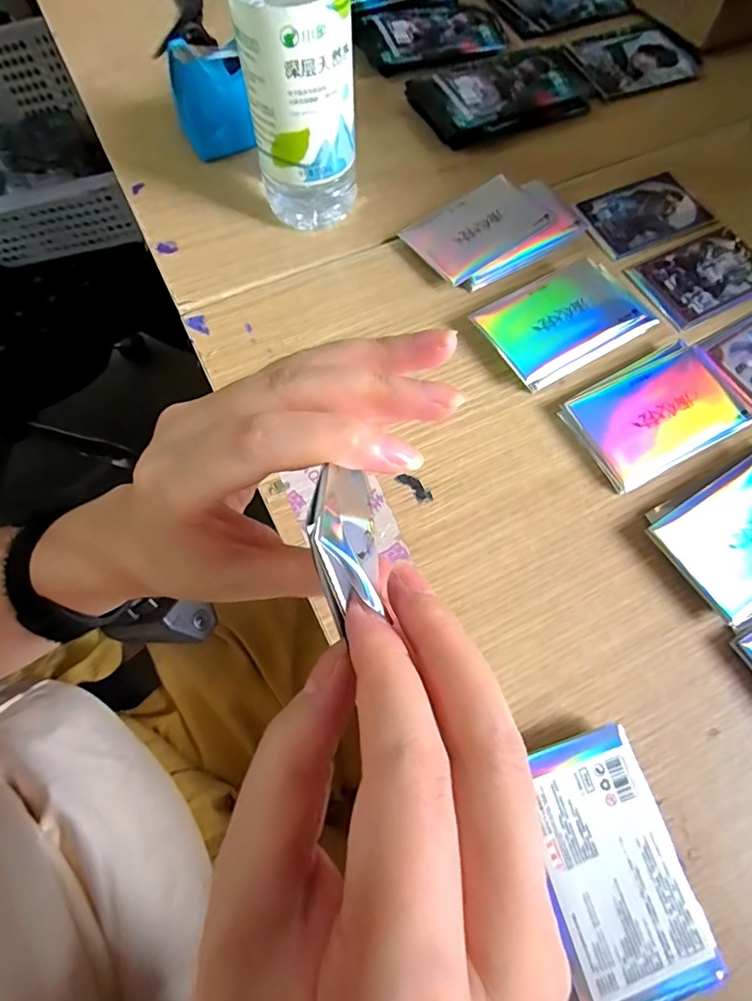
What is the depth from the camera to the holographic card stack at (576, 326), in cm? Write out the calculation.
Opposite edges: (499, 355), (624, 288)
Real size across the view: about 8.9 cm
Size in pixels = sqrt((624 - 499)^2 + (355 - 288)^2) = 142 px
Focal length: about 520 px
Depth = focal length * real size / size in pixels = 520 * 8.9 / 142 = 32.6 cm
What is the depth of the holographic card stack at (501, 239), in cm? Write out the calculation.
Opposite edges: (431, 268), (556, 196)
Real size across the view: about 10.0 cm
Size in pixels = sqrt((556 - 431)^2 + (268 - 196)^2) = 144 px
Depth = focal length * real size / size in pixels = 520 * 10.0 / 144 = 36.1 cm
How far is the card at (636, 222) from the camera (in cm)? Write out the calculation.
Opposite edges: (576, 205), (713, 216)
Real size across the view: about 9.9 cm
Size in pixels = sqrt((713 - 576)^2 + (216 - 205)^2) = 137 px
Depth = focal length * real size / size in pixels = 520 * 9.9 / 137 = 37.6 cm
